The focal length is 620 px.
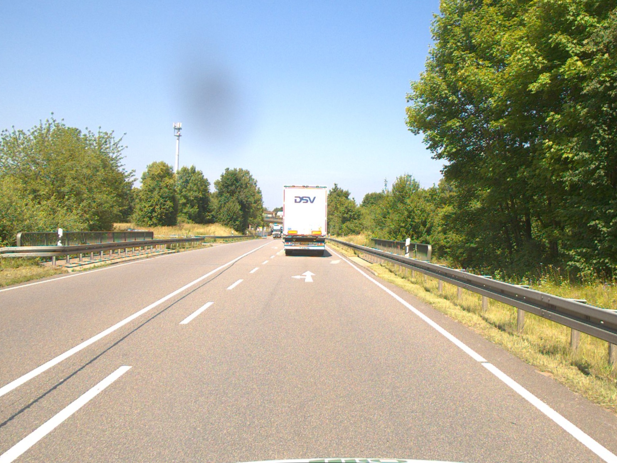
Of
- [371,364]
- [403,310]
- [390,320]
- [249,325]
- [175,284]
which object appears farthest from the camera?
[175,284]

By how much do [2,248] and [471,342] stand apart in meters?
18.8

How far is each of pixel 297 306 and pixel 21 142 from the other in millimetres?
38700

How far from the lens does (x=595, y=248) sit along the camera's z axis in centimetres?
1579

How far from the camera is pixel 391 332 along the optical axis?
9416mm

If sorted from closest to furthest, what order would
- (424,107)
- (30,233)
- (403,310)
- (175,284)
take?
(403,310)
(175,284)
(30,233)
(424,107)

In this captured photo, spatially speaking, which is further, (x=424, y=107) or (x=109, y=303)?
(x=424, y=107)

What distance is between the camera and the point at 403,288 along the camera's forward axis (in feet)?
54.1

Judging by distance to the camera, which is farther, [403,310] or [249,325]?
[403,310]

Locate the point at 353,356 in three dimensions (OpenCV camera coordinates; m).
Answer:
(0.54, 1.44, 7.54)

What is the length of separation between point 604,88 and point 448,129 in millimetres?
8692

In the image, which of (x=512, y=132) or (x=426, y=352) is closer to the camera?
(x=426, y=352)

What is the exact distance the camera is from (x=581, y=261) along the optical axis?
15.5 metres

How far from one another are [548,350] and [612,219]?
829 cm

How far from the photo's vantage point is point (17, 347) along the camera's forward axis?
7.93 metres

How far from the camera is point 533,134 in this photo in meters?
20.2

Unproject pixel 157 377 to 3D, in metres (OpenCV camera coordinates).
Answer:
(-1.55, 1.43, 6.45)

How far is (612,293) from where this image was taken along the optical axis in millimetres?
13777

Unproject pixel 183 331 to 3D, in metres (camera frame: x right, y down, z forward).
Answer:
(-1.85, 1.41, 9.28)

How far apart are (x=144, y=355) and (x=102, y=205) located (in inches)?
1475

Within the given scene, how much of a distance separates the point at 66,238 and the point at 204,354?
19150 millimetres

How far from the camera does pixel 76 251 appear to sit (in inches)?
871

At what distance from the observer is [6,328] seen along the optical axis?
9.43m
